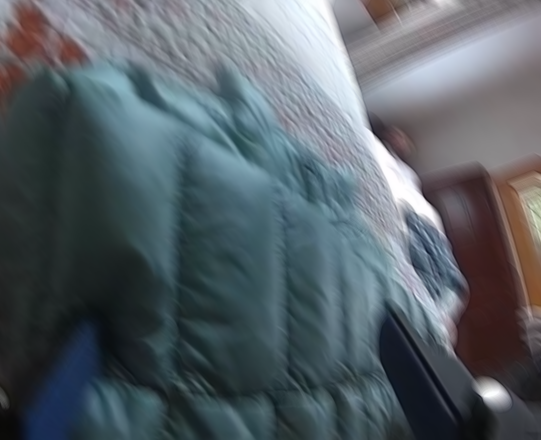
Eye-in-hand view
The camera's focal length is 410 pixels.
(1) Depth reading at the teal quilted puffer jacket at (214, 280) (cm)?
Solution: 13.5
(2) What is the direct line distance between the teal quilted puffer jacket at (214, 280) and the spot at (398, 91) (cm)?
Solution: 274.3
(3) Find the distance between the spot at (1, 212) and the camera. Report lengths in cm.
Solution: 11.4
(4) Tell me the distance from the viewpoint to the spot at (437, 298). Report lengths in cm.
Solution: 211.2
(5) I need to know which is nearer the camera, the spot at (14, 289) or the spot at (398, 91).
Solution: spot at (14, 289)
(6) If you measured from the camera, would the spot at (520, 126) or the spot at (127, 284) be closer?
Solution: spot at (127, 284)
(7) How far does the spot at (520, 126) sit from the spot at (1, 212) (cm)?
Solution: 324.3
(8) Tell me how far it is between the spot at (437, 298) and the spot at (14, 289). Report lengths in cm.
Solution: 227.6
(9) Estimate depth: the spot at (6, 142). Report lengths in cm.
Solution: 11.7
